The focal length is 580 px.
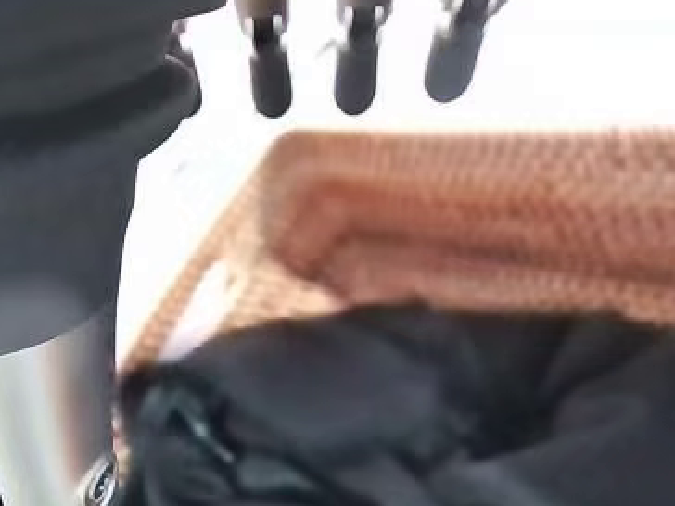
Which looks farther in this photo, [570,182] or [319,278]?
[319,278]

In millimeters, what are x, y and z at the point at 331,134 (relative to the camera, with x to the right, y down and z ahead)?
(-4, -63, 310)

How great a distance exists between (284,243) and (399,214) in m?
0.070

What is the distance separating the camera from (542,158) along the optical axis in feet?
0.900

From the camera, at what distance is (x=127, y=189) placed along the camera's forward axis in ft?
0.201

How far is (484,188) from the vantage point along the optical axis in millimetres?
293

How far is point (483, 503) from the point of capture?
0.210 metres

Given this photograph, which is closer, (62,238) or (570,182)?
(62,238)

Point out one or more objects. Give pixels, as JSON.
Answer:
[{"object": "basket", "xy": [540, 210]}, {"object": "black clothes", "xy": [445, 488]}]

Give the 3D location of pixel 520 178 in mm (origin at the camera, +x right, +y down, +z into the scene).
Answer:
(84, -34, 284)

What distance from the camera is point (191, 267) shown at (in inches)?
11.51

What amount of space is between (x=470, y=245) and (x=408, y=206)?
0.123ft

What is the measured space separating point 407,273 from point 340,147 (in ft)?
0.249

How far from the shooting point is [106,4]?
1.97 inches

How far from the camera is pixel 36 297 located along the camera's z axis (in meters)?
0.060

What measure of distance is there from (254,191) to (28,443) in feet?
0.866

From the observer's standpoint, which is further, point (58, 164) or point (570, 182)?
point (570, 182)

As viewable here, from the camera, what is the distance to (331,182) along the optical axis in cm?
32.3
